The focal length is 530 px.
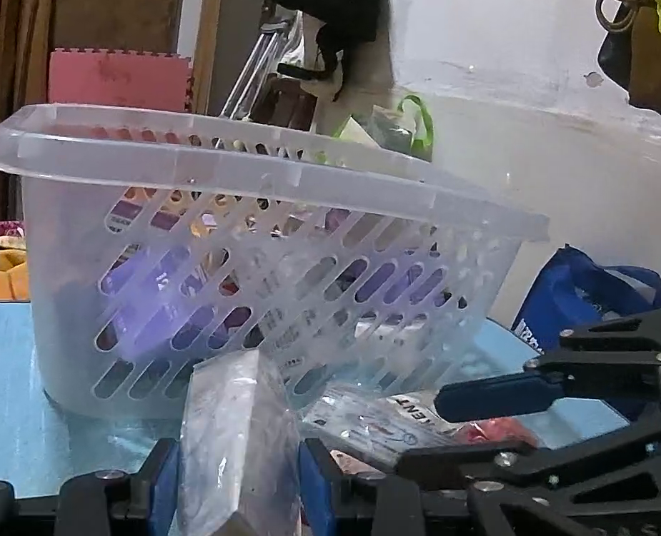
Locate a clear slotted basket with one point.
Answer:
(259, 266)

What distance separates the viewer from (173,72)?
2.60m

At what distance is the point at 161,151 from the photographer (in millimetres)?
178

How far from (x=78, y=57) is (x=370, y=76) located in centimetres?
172.4

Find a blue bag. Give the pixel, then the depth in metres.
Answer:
(581, 295), 0.752 metres

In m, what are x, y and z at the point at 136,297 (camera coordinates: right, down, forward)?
(-0.079, 0.011, 0.208)

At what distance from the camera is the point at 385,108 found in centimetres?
133.8

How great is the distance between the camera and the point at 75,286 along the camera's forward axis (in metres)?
0.20

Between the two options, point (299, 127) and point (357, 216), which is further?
point (299, 127)

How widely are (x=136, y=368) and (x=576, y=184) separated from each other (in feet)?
2.71

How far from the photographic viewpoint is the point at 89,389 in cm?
21.9

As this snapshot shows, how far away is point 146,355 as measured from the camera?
222 mm

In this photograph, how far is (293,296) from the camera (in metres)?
0.24

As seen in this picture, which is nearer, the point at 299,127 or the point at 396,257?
the point at 396,257

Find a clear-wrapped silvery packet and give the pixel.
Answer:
(238,452)

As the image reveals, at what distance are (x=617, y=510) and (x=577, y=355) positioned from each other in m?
0.10

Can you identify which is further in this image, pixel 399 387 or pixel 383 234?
pixel 399 387

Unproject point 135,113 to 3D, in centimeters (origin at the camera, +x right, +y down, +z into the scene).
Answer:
(-12.7, -10.7, 33.4)

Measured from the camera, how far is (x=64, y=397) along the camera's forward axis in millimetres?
220

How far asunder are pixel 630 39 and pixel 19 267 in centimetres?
108.1
